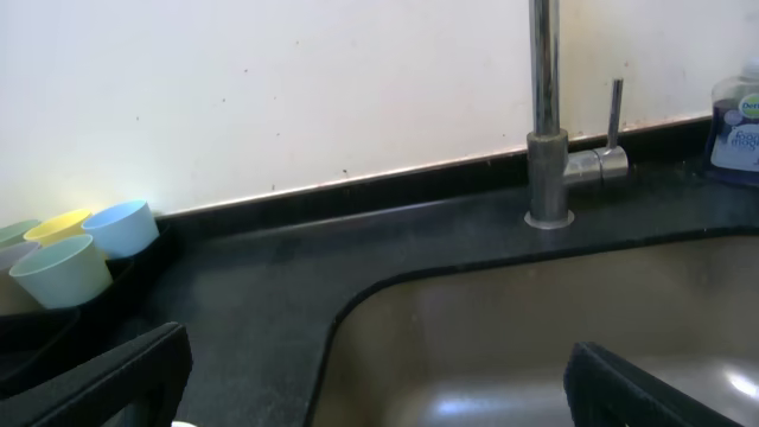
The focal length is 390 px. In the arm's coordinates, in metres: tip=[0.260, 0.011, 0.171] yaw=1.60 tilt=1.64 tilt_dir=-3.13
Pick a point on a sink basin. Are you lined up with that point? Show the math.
Sink basin: at (535, 344)
Going straight down, the gripper lands: below the picture
Offset right in the picture ≈ 0.070 m
Offset up in the picture ≈ 0.160 m
Picture right, in the arm's axes = (cos(yaw), sin(yaw)) = (cos(1.60), sin(1.60)) = (-0.029, 1.000)
Picture up, in the arm's axes = (-sin(yaw), cos(yaw)) = (-1.000, -0.029)
Move = offset right * picture right + offset up * picture up = 0.070 * (-0.029, 1.000) + 0.160 * (-1.000, -0.029) = (-0.162, 0.065) m
Goal = tip + move = (0.260, 0.011) + (-0.162, 0.065) = (0.098, 0.076) m
Length of the move = sqrt((-0.162)^2 + 0.065^2) = 0.175 m
Lined up (within 0.02 m)? 0.175 >= 0.02, so no
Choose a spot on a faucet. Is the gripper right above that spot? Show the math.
Faucet: at (544, 107)
Going straight down, the gripper lands: below the picture
Offset right in the picture ≈ 0.116 m
Offset up in the picture ≈ 0.272 m
Picture right, in the arm's axes = (cos(yaw), sin(yaw)) = (cos(1.60), sin(1.60)) = (-0.029, 1.000)
Picture up, in the arm's axes = (-sin(yaw), cos(yaw)) = (-1.000, -0.029)
Move = offset right * picture right + offset up * picture up = 0.116 * (-0.029, 1.000) + 0.272 * (-1.000, -0.029) = (-0.275, 0.108) m
Goal = tip + move = (0.260, 0.011) + (-0.275, 0.108) = (-0.015, 0.119) m
Length of the move = sqrt((-0.275)^2 + 0.108^2) = 0.295 m
Lined up (within 0.02 m)? 0.295 >= 0.02, so no
